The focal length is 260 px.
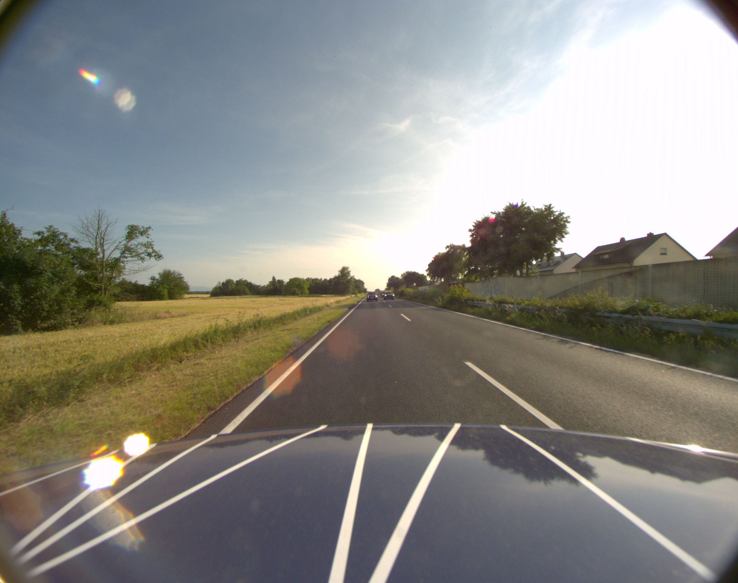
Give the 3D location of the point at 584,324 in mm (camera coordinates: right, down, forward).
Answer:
(6970, 994, 8426)

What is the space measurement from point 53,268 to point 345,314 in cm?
1807

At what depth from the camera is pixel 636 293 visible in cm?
1903

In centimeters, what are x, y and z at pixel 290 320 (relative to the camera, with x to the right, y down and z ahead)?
(-653, 213, 2116)

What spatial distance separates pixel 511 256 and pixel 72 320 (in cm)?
4769

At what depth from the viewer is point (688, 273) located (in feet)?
52.0

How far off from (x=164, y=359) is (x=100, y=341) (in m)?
5.97

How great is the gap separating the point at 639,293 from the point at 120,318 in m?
39.6

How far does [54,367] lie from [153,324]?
13.7 meters

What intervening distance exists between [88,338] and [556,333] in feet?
63.9

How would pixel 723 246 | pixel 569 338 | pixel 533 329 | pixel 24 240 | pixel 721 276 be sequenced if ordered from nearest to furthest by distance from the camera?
pixel 569 338, pixel 533 329, pixel 721 276, pixel 24 240, pixel 723 246

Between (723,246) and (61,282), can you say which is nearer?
(61,282)

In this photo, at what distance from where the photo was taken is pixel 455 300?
21.5m

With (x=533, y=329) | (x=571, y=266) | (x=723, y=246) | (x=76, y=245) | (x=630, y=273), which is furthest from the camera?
(x=571, y=266)

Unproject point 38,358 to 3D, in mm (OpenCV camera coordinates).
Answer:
(-11439, 2199, 8924)

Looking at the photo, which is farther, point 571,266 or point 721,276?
point 571,266

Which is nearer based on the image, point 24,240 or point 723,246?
point 24,240

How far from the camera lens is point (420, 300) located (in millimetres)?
34833

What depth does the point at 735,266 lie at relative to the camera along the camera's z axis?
45.3 feet

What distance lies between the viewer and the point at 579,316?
28.7 ft

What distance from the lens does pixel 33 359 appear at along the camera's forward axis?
28.4 feet

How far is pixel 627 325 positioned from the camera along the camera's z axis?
719 cm

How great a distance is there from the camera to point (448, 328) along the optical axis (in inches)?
444
